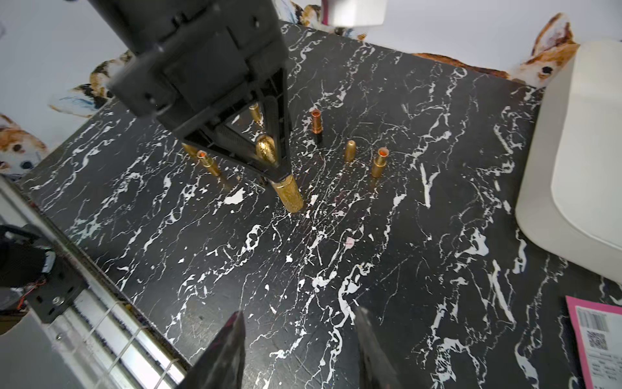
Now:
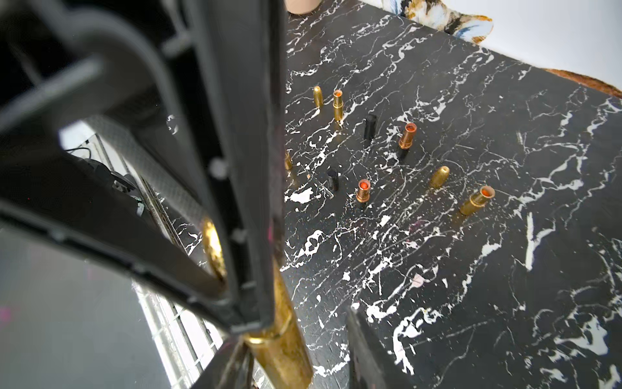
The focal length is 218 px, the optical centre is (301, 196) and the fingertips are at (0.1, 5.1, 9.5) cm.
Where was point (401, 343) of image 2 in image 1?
[346, 300]
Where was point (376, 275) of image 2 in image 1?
[315, 249]
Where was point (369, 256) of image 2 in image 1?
[306, 234]
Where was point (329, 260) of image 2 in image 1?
[270, 249]
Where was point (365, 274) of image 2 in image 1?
[305, 251]
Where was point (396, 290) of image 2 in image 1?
[334, 257]
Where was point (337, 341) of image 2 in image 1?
[291, 320]
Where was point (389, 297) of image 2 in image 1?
[329, 264]
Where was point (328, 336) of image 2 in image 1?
[282, 319]
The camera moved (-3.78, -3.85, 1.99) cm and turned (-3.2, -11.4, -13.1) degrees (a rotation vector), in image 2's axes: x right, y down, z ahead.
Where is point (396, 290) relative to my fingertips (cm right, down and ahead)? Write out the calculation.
In image 1: (334, 257)
Lens distortion: small
Without the rotation = (334, 257) rotated by (3.2, 11.4, 13.1) degrees = (365, 258)
Disparity in y = 258 - 290 = -32 px
Pixels from centre = 258 - 196 = 62 px
Depth = (focal length * move down - pixels from centre * move ahead) / disparity = (218 * (-3.85) - 62 * 1.99) / (-32) = (-839.3 - 123.38) / (-32) = -962.68 / (-32) = 30.1 cm
Right of the camera ~ 13.1 cm
Down from the camera ~ 12.2 cm
Offset = (right, down, depth) - fingertips = (13.1, 12.2, 30.1) - (0.1, 5.1, 9.5) = (13.0, 7.1, 20.6) cm
Between the fingers? no
